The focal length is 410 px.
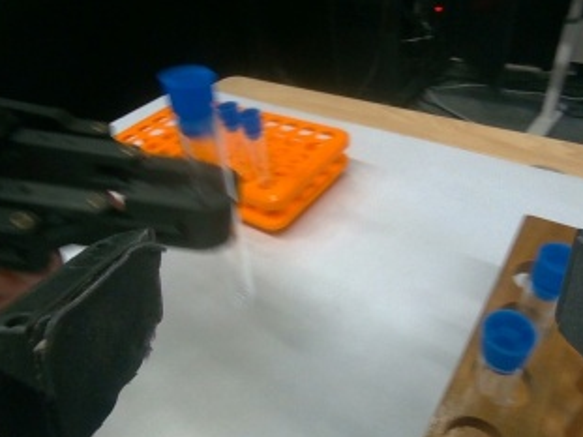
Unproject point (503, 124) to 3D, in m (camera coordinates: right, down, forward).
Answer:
(0.874, -0.387, 1.624)

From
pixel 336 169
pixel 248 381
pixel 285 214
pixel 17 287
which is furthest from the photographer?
pixel 336 169

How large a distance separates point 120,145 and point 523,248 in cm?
19.8

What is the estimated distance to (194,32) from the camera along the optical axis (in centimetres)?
145.5

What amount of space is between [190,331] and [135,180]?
17.8 centimetres

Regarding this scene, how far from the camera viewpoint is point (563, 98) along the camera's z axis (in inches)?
65.47

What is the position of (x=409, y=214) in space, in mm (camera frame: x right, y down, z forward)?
(107, -3, 363)

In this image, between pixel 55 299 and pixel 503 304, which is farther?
pixel 503 304

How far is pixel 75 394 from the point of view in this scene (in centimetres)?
6.4

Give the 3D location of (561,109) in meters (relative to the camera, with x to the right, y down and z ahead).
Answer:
(1.126, -0.454, 1.623)

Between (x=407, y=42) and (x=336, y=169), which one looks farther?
(x=407, y=42)

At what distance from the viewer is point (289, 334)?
11.25 inches

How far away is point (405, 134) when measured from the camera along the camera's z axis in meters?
0.507

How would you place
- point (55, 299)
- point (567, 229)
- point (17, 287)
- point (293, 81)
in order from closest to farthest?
point (55, 299) → point (17, 287) → point (567, 229) → point (293, 81)

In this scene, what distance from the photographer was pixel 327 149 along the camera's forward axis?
379mm

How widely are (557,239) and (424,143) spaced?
0.870 ft

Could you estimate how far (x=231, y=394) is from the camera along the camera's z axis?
0.851 ft

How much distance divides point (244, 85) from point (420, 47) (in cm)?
135.6

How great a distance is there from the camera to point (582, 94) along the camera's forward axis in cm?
168.1

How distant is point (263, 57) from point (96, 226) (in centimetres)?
166.6

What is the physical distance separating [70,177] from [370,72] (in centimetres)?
158.5

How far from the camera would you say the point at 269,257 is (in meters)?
0.347
